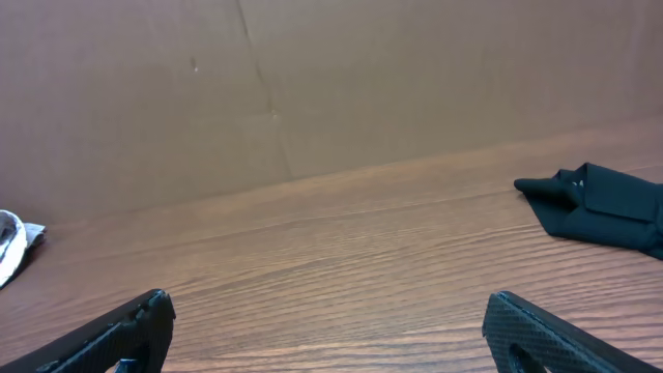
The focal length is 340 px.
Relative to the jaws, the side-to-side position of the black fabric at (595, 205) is 27.6 centimetres to the right.
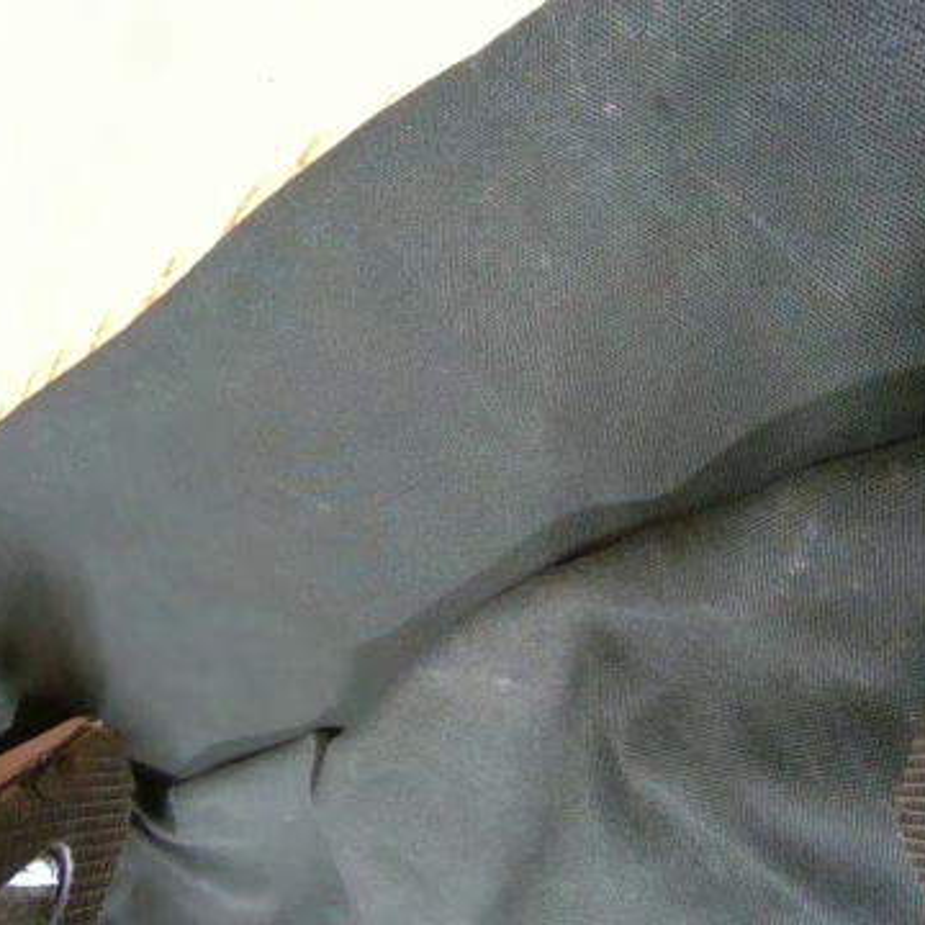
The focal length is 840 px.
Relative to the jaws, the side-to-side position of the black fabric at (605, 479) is 1.9 centimetres to the right.
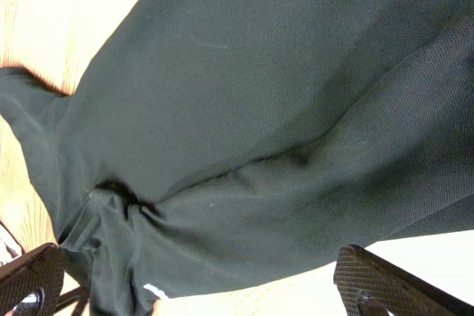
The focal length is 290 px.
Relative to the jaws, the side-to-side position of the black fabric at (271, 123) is 5.1 centimetres to the right.
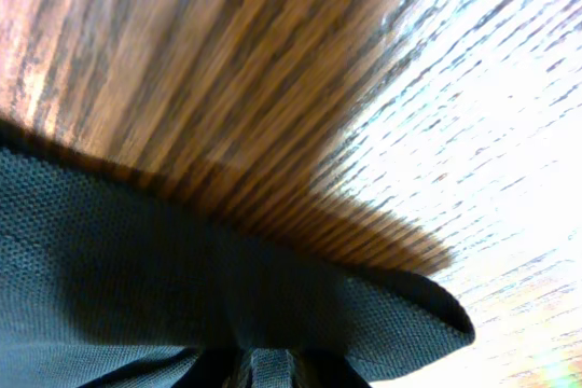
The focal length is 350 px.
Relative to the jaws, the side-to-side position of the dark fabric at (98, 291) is 3.9 centimetres to the left.
